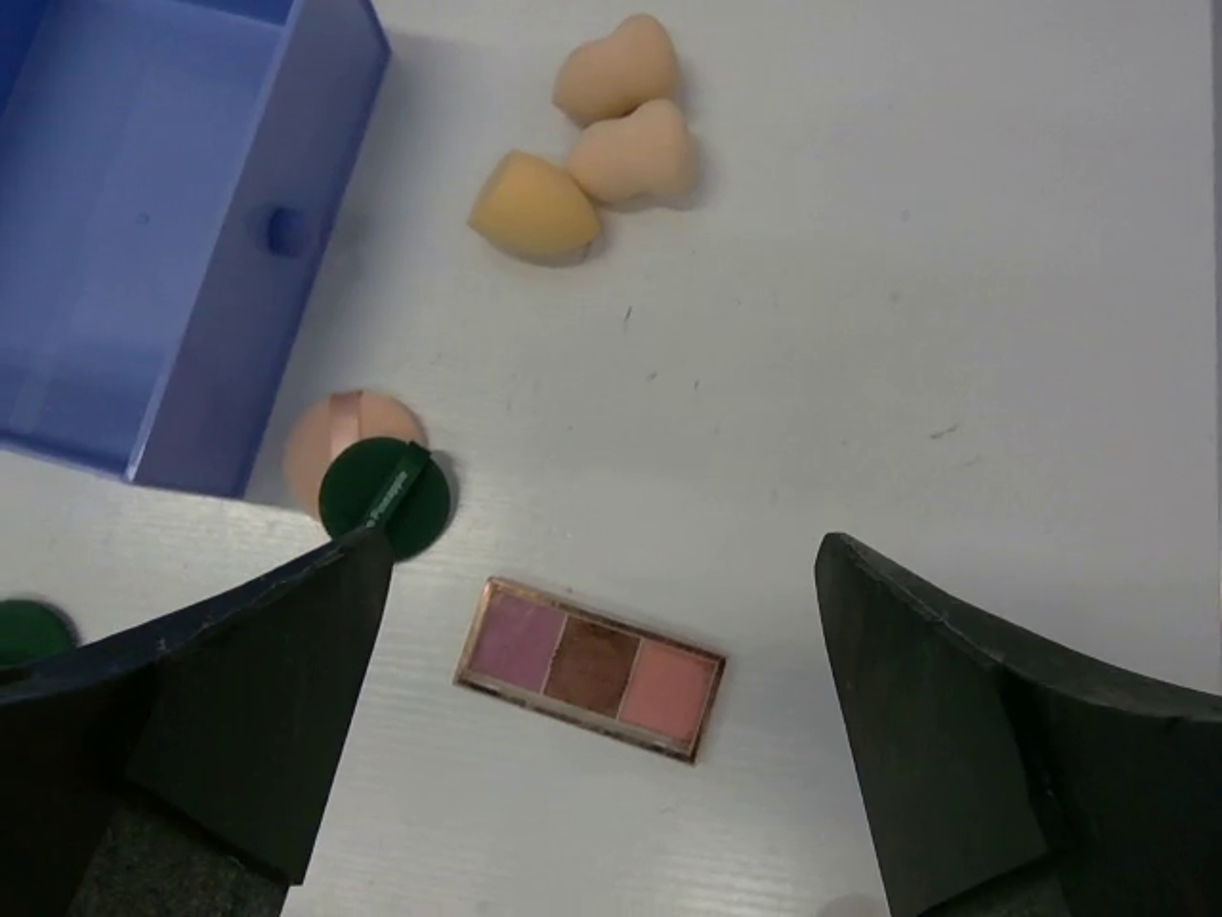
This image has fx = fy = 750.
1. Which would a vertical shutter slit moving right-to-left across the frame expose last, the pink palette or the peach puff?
the peach puff
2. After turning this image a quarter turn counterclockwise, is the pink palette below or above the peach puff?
above
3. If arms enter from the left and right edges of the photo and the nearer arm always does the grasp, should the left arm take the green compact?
yes
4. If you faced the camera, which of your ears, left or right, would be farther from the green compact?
left
